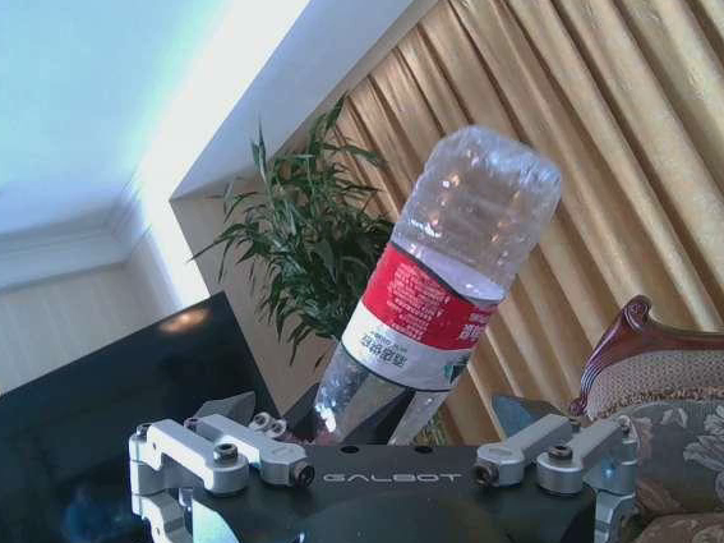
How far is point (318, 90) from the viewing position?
241.8 centimetres

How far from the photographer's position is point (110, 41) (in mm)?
1845

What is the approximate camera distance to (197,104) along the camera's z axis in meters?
2.294

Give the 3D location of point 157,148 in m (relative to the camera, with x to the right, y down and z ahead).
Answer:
(-1.078, -0.648, 2.628)

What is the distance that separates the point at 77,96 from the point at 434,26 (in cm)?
157.6

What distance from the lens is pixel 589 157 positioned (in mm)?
2005

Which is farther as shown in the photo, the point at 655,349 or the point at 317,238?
the point at 317,238

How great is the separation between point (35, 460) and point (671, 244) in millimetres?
2413

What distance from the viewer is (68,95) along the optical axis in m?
1.992

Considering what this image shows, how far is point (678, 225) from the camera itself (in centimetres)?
185.3

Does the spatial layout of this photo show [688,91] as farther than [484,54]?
No

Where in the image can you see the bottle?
(439, 298)

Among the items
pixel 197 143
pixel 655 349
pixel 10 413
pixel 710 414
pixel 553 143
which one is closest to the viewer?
pixel 710 414

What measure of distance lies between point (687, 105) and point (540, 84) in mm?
538

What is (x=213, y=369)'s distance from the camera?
7.520 feet

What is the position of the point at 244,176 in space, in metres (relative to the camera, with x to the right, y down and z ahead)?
(-0.696, -0.560, 2.967)

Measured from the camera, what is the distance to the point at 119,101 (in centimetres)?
217.4

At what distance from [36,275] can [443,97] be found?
2545mm
